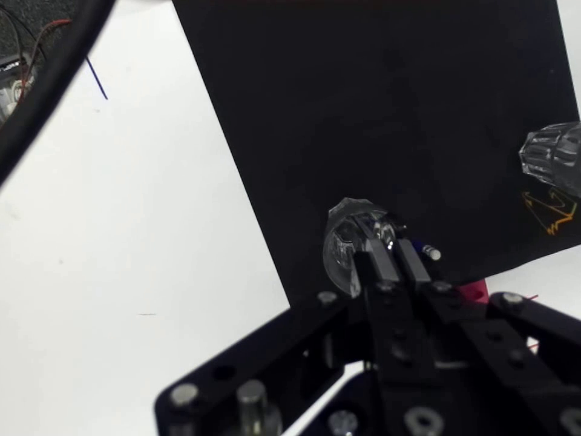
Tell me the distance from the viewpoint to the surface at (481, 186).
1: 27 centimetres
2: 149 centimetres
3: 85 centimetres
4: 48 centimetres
4: 48 centimetres
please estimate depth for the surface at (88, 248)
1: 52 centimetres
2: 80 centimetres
1: 52 centimetres
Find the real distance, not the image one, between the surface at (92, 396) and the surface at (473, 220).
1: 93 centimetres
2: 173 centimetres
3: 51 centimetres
3: 51 centimetres
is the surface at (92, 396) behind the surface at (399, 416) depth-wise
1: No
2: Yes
2: Yes
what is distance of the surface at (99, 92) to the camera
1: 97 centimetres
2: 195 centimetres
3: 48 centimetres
3: 48 centimetres
